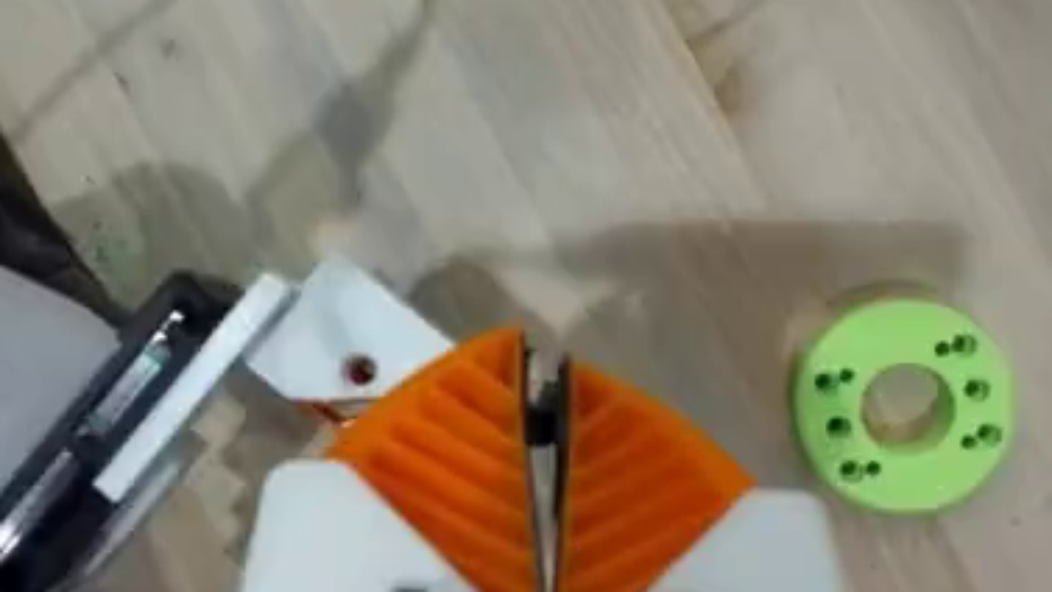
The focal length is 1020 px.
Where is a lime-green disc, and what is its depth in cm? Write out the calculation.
Pixel: (905, 476)
Edge pixels: (793, 406), (1011, 406)
Span in the image = 1011 - 793 = 218 px
Actual span ≈ 8.7 cm
Depth = focal length · actual span / span in the image = 1020 · 8.7 / 218 = 40.7 cm
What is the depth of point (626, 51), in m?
0.44
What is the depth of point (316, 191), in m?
0.45
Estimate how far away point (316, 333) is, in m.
0.28
